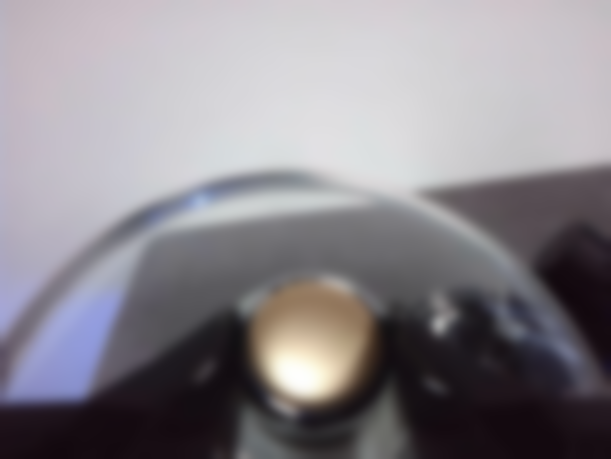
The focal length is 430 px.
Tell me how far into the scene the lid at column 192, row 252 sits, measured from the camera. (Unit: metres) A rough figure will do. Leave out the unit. 0.89
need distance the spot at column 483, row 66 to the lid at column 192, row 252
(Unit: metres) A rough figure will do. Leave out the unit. 0.70
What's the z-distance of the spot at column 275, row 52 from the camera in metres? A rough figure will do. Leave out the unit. 0.81
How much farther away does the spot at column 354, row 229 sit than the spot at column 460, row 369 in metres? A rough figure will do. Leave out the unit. 0.82
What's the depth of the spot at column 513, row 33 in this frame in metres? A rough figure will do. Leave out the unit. 0.84
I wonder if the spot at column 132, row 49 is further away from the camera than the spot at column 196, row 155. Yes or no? No
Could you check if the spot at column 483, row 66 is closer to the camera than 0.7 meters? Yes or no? No
